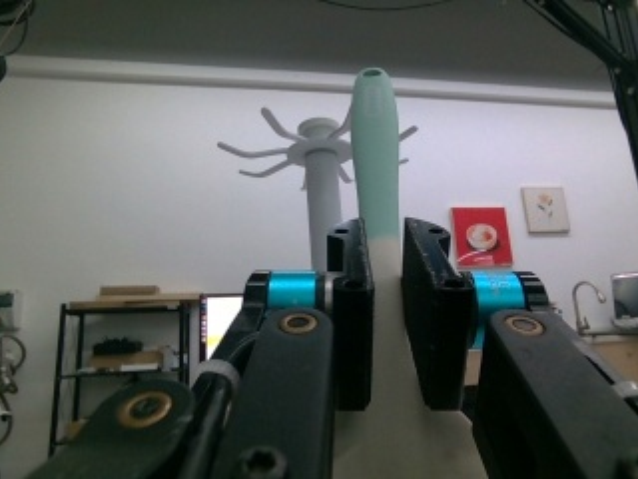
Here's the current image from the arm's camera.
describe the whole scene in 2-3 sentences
Two black gripper jaws with bright blue cylindrical parts flank an upright object that is mint green at the top and off-white lower down. Behind it are a light grey coat rack with curved hooks and a white wall with two small square pictures, one of them red. A black-framed shelf and part of a lit screen are on the left, and a curved metal faucet is on the right.
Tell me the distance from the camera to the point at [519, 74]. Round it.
3.7 m
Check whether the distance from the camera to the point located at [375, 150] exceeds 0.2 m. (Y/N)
N
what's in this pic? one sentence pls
A black robot gripper with blue-ringed joints has its jaws on either side of a long pale utensil-like object with a green end, in a white-walled room with a coat rack behind.
